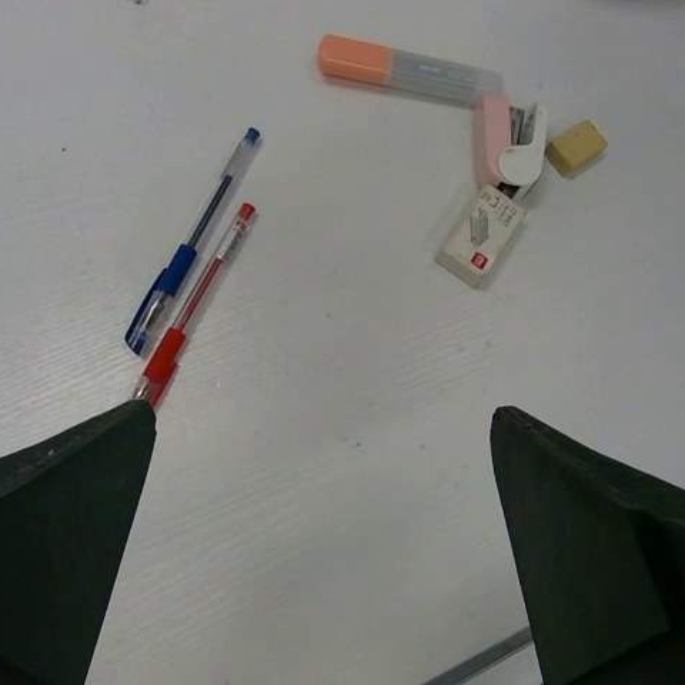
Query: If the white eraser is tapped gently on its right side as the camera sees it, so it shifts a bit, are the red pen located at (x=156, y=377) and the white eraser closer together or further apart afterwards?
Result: closer together
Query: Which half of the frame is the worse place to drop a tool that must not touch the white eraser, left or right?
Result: right
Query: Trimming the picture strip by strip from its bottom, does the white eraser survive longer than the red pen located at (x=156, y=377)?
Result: yes
